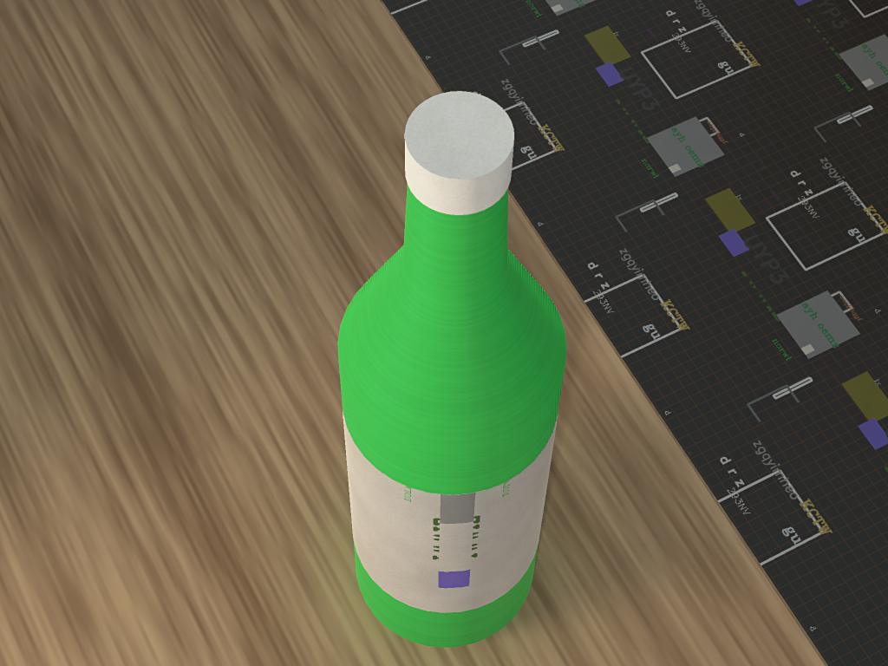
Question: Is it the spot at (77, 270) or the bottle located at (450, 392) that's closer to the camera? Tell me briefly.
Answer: Pretty sure it's the bottle located at (450, 392).

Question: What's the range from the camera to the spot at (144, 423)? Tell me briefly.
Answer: I'd estimate 75.5cm.

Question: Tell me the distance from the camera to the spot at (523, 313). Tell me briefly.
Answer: It's roughly 52.9cm from the lens.

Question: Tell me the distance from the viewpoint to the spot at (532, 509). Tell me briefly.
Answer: Depth: 62.4cm.

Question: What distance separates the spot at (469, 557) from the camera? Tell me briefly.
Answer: Depth: 62.3cm.

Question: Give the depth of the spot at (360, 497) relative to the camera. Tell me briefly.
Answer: About 61.9cm.

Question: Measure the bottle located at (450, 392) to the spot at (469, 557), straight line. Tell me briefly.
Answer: They're about 11.3cm apart.

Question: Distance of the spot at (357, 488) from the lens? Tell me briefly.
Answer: 61.6cm, roughly.

